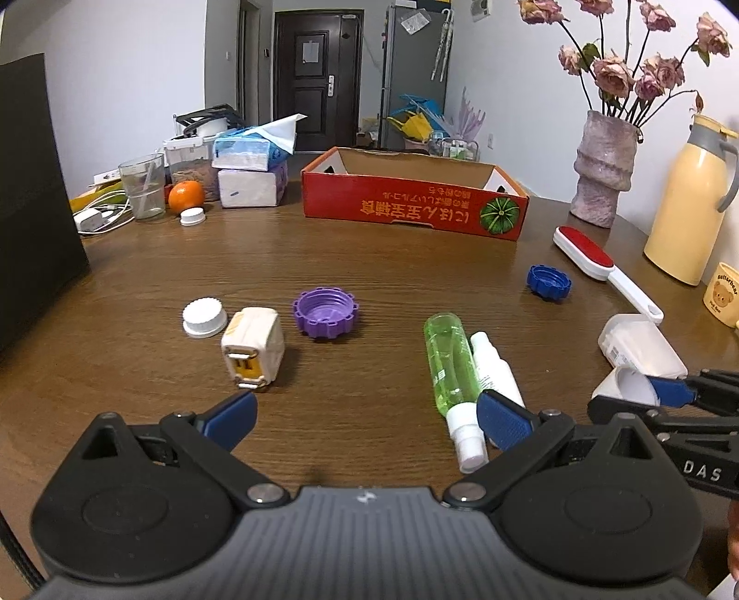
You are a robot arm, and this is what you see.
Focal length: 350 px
- distance to the surface at x=398, y=204 minus distance to the surface at x=158, y=273 (inches): 4.4
- camera-nearest of the surface at x=481, y=345 and the surface at x=402, y=291: surface at x=481, y=345
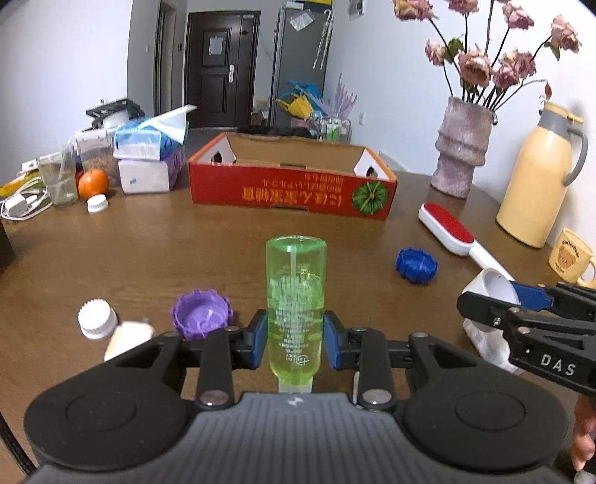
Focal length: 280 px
- distance to the surface at x=323, y=86 minus distance to the surface at x=389, y=199 (inches): 90.2
- camera-nearest of the surface at x=231, y=124 and the surface at x=264, y=266: surface at x=264, y=266
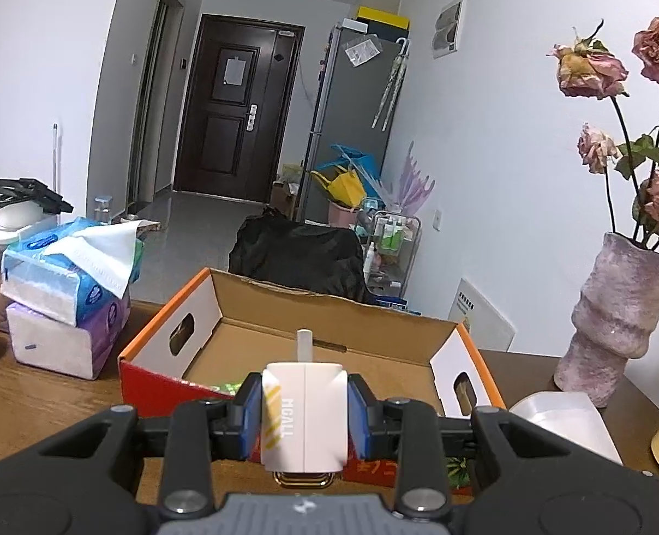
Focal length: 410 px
- distance to the surface at x=285, y=260 minus distance to the surface at x=630, y=348 (inches): 42.5
- camera-nearest of the surface at x=630, y=304 and the surface at x=519, y=472: surface at x=519, y=472
